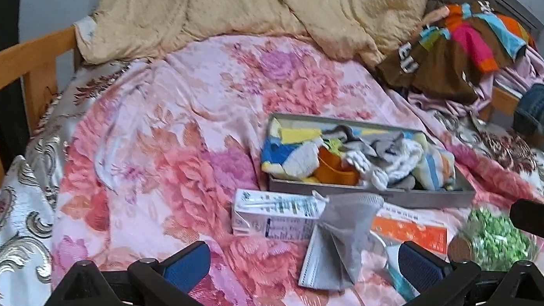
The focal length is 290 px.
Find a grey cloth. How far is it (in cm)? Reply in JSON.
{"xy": [332, 262], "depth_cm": 26.7}
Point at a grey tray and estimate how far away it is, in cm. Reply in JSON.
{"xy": [423, 199], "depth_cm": 41.9}
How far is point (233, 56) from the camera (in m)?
0.71
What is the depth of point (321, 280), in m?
0.25
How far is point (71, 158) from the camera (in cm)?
22.4
